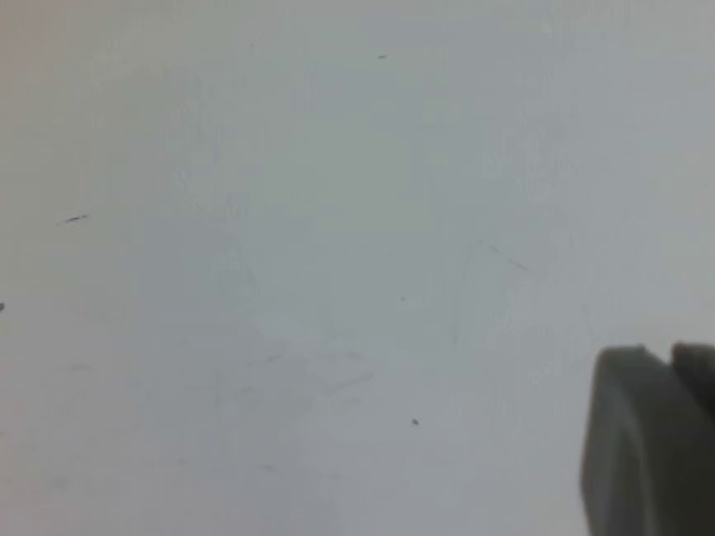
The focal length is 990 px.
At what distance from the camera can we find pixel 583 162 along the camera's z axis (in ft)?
1.170

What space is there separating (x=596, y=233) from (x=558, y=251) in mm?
14

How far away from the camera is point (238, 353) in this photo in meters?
0.312

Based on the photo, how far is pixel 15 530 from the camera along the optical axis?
0.274 metres

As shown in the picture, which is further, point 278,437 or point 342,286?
point 342,286

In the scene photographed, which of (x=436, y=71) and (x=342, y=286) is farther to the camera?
(x=436, y=71)

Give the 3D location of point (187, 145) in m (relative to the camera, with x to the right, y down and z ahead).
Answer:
(-0.068, -0.049, 0.395)

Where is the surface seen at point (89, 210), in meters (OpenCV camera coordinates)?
(-0.102, -0.022, 0.373)

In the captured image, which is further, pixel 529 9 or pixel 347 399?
pixel 529 9

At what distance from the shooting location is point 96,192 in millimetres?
381

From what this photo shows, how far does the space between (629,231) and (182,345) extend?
0.486 feet

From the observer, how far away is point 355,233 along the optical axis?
1.131 feet

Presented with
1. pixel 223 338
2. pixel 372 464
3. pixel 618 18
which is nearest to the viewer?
pixel 372 464

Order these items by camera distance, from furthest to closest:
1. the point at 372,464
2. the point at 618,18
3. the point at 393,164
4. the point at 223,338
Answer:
the point at 618,18
the point at 393,164
the point at 223,338
the point at 372,464

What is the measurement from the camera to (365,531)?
262 mm

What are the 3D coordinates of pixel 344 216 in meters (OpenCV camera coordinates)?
(-0.005, -0.018, 0.352)

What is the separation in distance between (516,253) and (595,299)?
1.22 inches

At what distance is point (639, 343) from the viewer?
0.296 meters

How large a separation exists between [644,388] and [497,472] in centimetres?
17.2

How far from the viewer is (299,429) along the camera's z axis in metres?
0.288

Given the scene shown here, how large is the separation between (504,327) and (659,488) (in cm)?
22.1

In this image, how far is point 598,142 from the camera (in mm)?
363

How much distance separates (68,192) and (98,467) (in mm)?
136
